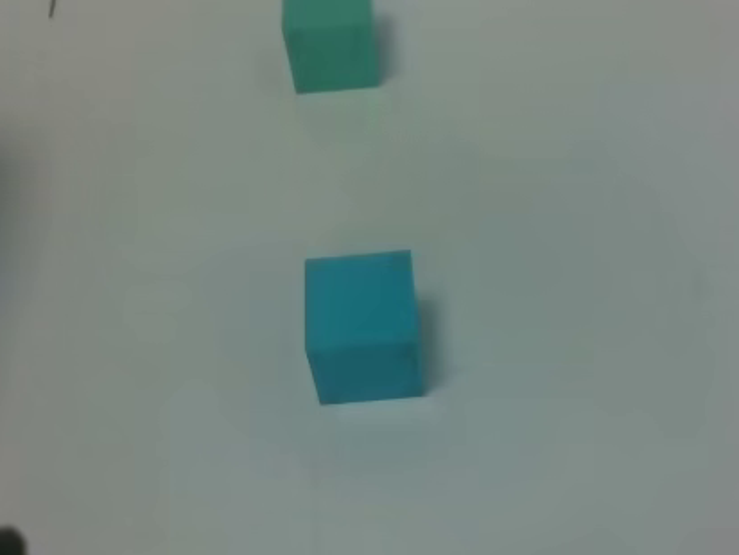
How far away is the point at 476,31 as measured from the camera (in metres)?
0.534

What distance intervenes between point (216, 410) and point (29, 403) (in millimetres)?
73

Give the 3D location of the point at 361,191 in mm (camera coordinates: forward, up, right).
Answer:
(473, 38, -4)

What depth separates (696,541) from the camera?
0.361 metres

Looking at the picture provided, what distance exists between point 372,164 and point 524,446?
15.5 centimetres

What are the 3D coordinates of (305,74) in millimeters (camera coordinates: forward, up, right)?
(504, 94, -30)

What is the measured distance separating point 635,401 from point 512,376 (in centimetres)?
4.6

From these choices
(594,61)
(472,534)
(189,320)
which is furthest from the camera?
(594,61)

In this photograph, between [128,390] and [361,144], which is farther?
[361,144]

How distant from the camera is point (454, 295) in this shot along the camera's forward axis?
0.434 meters

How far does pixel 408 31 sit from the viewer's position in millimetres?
537

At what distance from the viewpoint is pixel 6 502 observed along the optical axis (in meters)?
0.389

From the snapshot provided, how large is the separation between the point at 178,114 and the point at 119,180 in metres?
0.047

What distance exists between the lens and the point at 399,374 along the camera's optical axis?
0.391 metres

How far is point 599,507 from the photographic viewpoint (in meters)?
0.372

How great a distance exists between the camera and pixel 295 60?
49.7cm

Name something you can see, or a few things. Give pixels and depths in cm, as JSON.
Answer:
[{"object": "teal-green block", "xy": [330, 27], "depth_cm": 48.3}, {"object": "blue block", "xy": [365, 324], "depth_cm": 38.0}]

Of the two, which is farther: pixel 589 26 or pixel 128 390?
pixel 589 26
